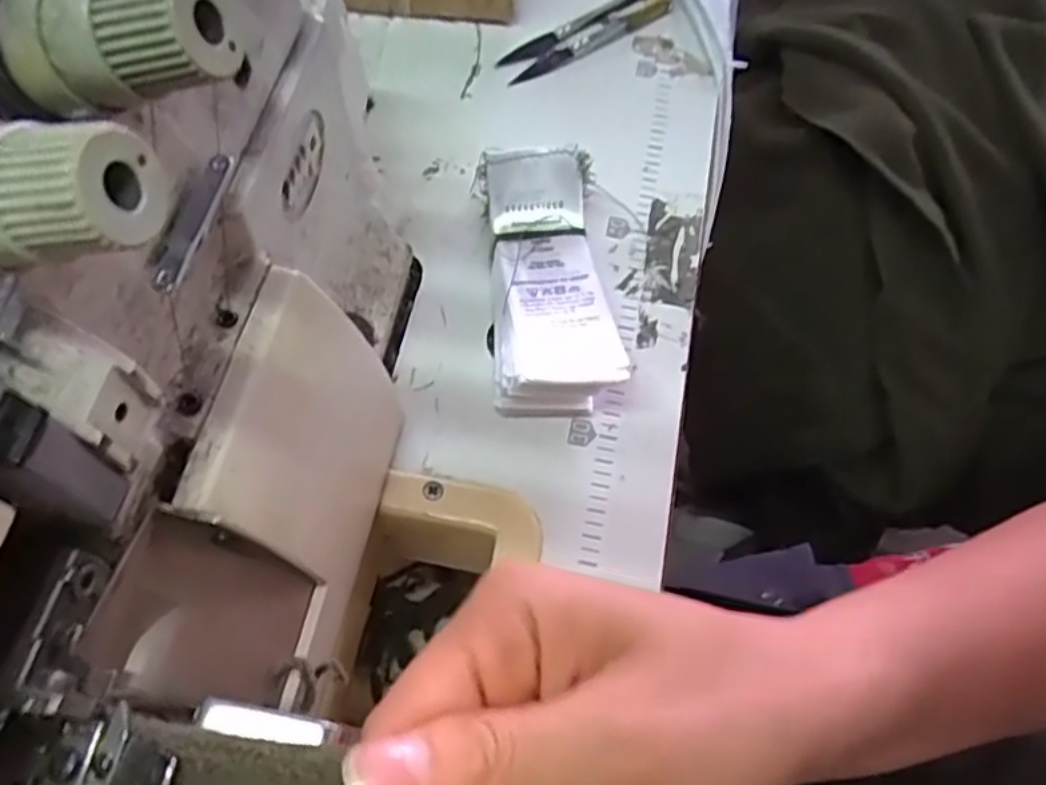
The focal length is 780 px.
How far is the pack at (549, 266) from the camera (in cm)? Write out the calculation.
Edge pixels: (552, 149), (563, 414)
Actual size: about 10.5 cm
Apparent size = sqrt((563 - 552)^2 + (414 - 149)^2) = 265 px
Distance = focal length * actual size / apparent size = 780 * 10.5 / 265 = 30.9 cm
